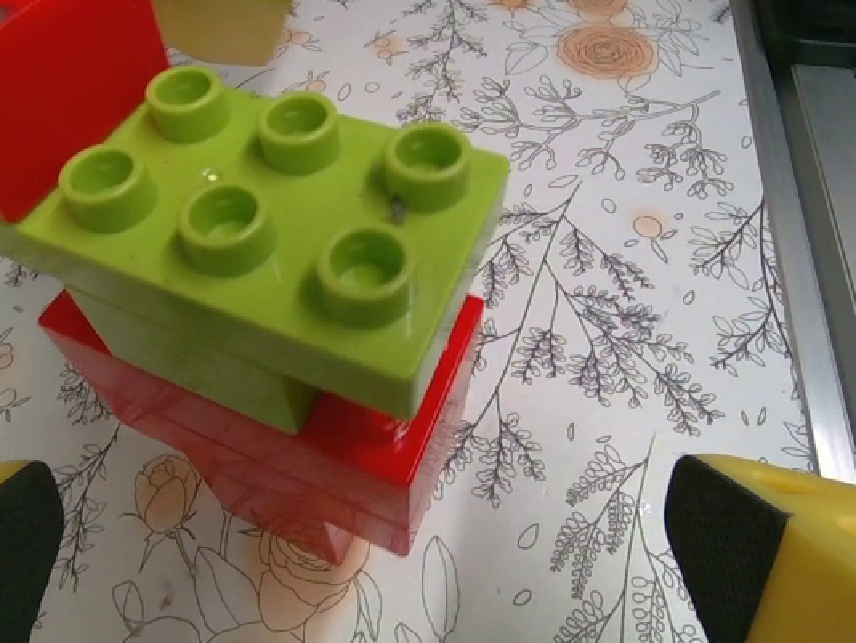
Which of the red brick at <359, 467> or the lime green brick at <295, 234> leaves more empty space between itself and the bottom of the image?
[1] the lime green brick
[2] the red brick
1

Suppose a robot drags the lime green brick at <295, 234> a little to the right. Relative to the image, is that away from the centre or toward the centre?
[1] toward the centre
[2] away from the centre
1

